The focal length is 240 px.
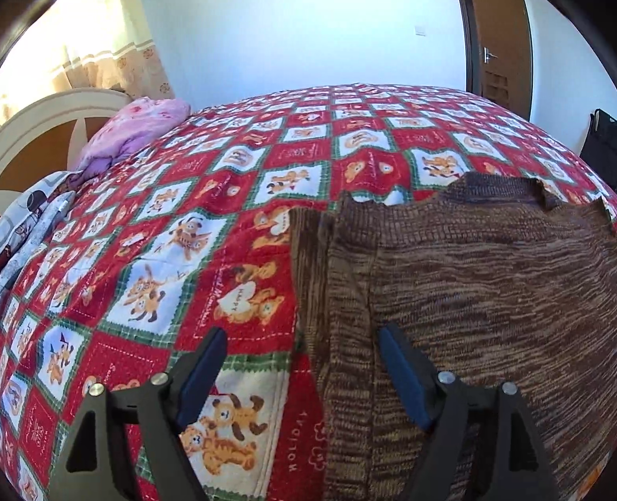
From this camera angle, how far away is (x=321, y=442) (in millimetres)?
88

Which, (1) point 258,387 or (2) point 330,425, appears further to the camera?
(1) point 258,387

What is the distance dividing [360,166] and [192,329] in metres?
0.228

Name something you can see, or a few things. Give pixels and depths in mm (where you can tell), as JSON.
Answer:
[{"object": "white curved headboard", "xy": [52, 111]}, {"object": "brown knitted garment", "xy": [486, 296], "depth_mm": 112}, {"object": "wooden door", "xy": [502, 51]}, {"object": "dark bag", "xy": [604, 150]}, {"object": "pink pillow", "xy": [138, 127], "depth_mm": 706}]

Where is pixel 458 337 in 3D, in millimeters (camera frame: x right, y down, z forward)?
(77, 42, 99)

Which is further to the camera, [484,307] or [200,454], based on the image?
[484,307]

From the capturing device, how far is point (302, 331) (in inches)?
5.18

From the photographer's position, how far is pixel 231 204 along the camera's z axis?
262mm

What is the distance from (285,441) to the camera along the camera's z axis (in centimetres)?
9.0

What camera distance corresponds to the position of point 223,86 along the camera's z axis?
1.642 m

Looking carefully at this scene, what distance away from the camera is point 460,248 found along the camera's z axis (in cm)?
13.9

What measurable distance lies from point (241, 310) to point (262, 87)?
6.899 ft

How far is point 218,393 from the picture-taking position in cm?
11.2

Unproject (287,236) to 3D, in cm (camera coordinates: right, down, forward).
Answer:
(-1.7, -1.2, 19.6)

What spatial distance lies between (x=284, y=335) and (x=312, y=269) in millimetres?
43

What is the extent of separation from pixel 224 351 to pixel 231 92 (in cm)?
221.8

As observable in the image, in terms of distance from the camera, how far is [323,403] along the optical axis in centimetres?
9.1

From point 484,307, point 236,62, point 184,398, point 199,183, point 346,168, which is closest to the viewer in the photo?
point 184,398
